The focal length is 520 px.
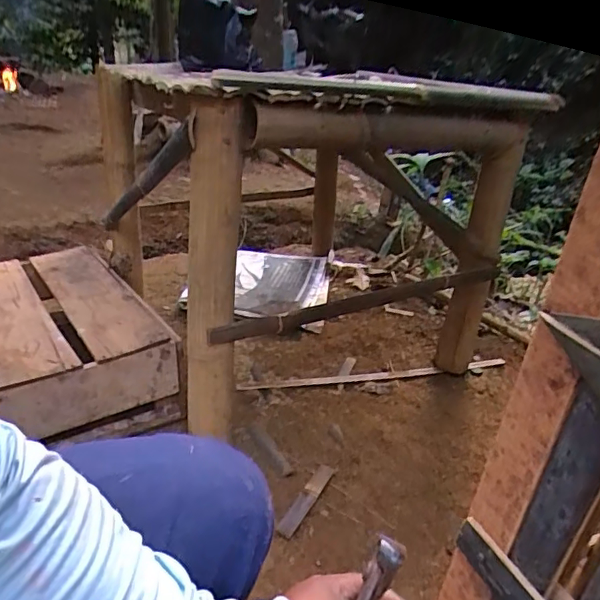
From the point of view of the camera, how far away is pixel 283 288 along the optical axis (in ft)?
5.535

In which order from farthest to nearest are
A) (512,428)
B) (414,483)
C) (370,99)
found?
1. (414,483)
2. (370,99)
3. (512,428)

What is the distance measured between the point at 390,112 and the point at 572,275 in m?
0.702

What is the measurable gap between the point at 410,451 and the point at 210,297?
0.542 m

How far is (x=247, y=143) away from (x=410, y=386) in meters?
0.745

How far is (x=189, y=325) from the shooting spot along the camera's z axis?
0.884 meters

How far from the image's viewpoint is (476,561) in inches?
12.90

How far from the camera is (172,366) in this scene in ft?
3.352

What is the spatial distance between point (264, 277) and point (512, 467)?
1.420m

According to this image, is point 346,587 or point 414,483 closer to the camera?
point 346,587

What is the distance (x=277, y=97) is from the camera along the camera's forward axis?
0.759 metres

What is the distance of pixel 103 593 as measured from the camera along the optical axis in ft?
0.986

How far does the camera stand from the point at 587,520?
270 millimetres

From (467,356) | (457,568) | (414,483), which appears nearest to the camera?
(457,568)

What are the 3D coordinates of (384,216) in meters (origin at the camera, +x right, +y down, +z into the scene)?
(0.444, -0.440, 2.764)

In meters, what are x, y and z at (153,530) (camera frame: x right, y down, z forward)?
(-0.105, 0.166, 0.378)

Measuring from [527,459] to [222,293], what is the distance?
2.034 feet

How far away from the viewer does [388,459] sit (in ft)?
3.466

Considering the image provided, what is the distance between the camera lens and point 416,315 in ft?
5.269

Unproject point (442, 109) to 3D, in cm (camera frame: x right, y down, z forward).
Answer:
(25.5, -34.1, 93.8)

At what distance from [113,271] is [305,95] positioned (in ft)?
2.231

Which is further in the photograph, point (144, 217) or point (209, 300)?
point (144, 217)

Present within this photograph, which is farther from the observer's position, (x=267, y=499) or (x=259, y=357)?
(x=259, y=357)
